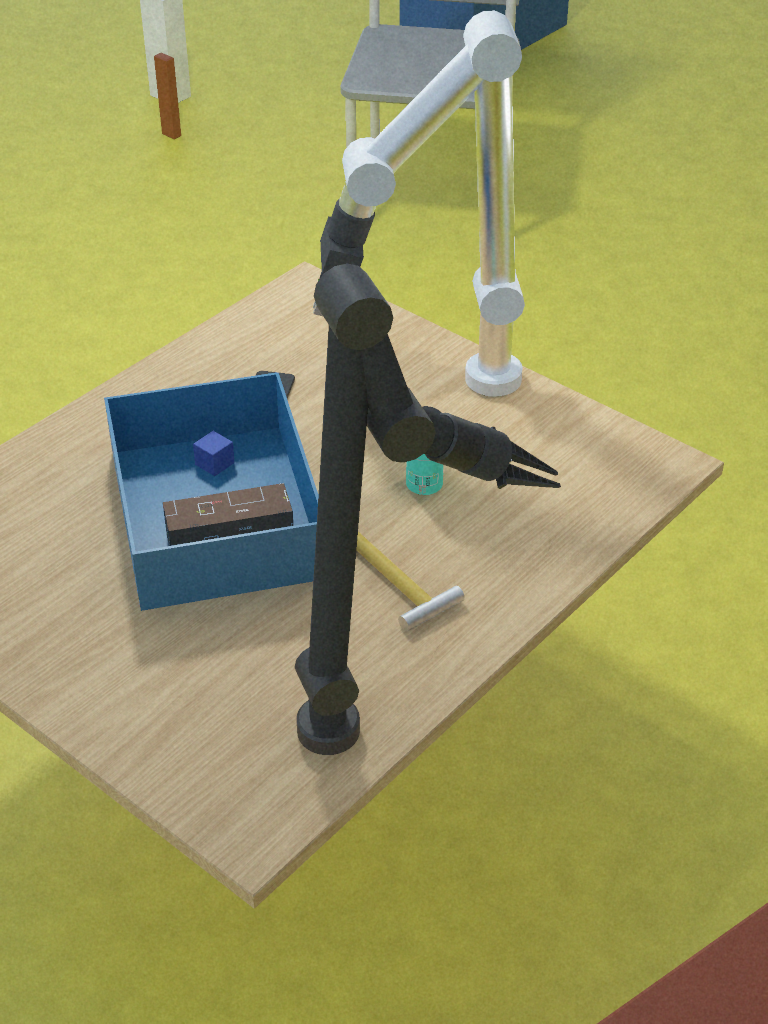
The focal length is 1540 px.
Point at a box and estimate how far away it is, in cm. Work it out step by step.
Position in the image: (227, 514)
Endpoints: (165, 524), (290, 504)
Size in pixels = √((290 − 165)² + (524 − 504)²) = 127 px
Actual size ≈ 20.1 cm
Depth = focal length × actual size ÷ size in pixels = 1540 × 20.1 ÷ 127 = 243.7 cm
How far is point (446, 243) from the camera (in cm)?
432.4
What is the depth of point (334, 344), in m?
1.756
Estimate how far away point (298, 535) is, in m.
2.369
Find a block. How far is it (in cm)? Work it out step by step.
Position in the image: (213, 453)
Endpoints: (196, 465), (231, 441)
Size in pixels = √((231 − 196)² + (465 − 441)²) = 42 px
Actual size ≈ 7.7 cm
Depth = focal length × actual size ÷ size in pixels = 1540 × 7.7 ÷ 42 = 282.3 cm
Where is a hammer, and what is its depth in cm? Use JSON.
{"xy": [409, 588], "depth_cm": 239.5}
